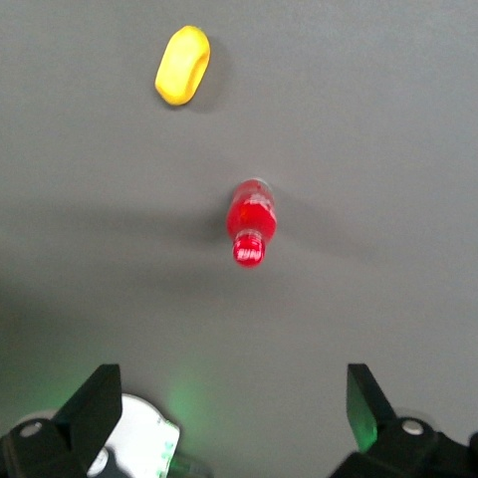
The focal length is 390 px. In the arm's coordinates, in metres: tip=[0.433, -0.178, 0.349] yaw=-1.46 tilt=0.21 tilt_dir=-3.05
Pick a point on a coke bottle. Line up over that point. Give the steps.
Coke bottle: at (251, 220)
Where the gripper would land: (244, 217)
Gap right in the image ≈ 0.007 m
Gap up in the image ≈ -0.003 m
Image right, in the arm's axes = (cos(yaw), sin(yaw)) = (cos(-1.46), sin(-1.46)) = (0.111, -0.994)
Image up, in the arm's axes = (-sin(yaw), cos(yaw)) = (0.994, 0.111)
Move = gap right × image right + gap up × image up = 0.007 × (0.111, -0.994) + (-0.003) × (0.994, 0.111) = (-0.002, -0.007) m
New position = tip + move = (0.433, -0.178) + (-0.002, -0.007) = (0.431, -0.185) m
Length of the move = √((-0.002)² + (-0.007)²) = 0.007 m
Lined up already (within 0.02 m)? 0.007 < 0.02, so yes
